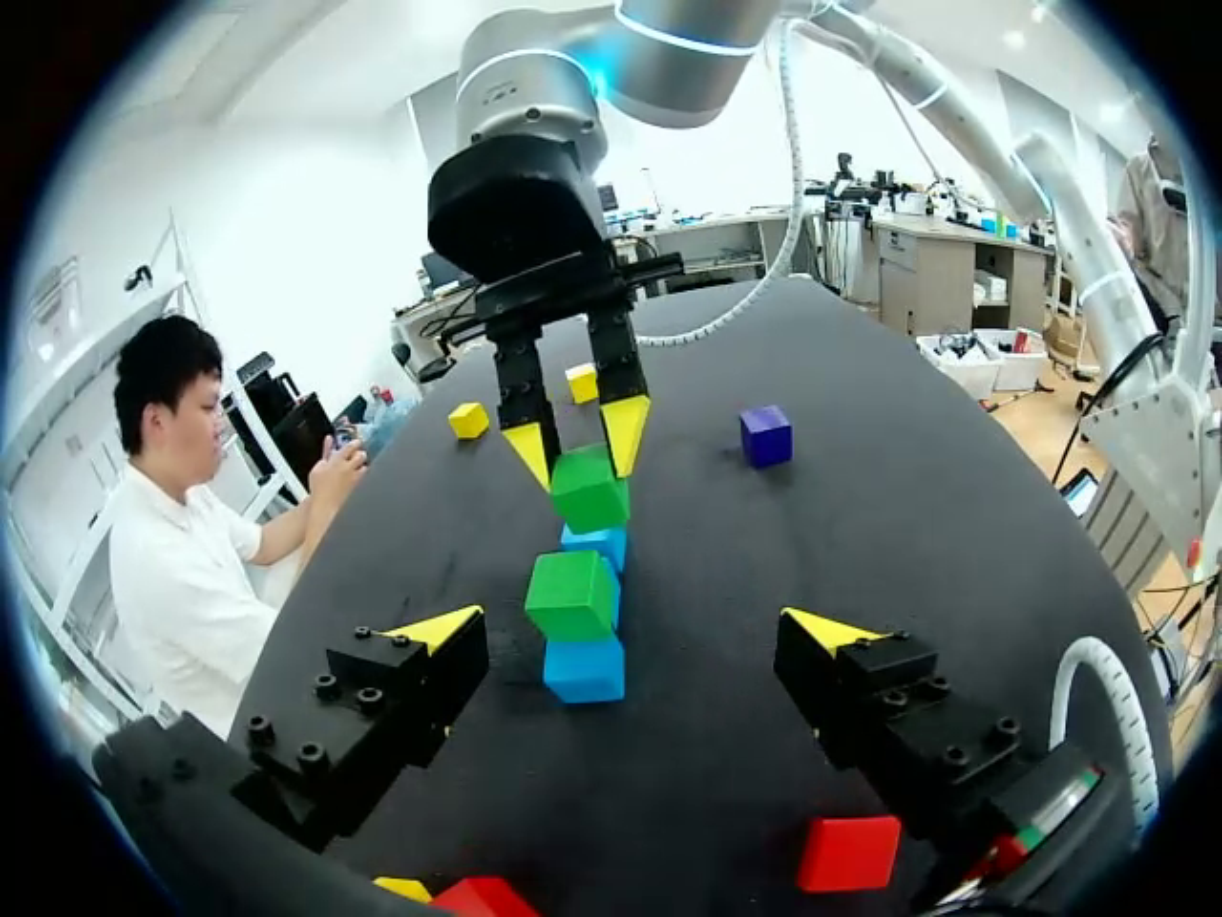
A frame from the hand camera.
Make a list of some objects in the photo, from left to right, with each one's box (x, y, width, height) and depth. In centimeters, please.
office desk: [235, 279, 935, 638]; 28.0 cm
computer monitor: [422, 252, 52, 38]; 249.5 cm
yellow cube: [449, 403, 40, 36]; 41.6 cm
blue cube: [544, 636, 80, 67]; 16.1 cm
blue cube: [559, 523, 67, 52]; 22.4 cm
yellow cube: [565, 363, 33, 42]; 41.4 cm
office desk: [632, 208, 183, 88]; 247.5 cm
purple cube: [739, 405, 53, 63]; 26.4 cm

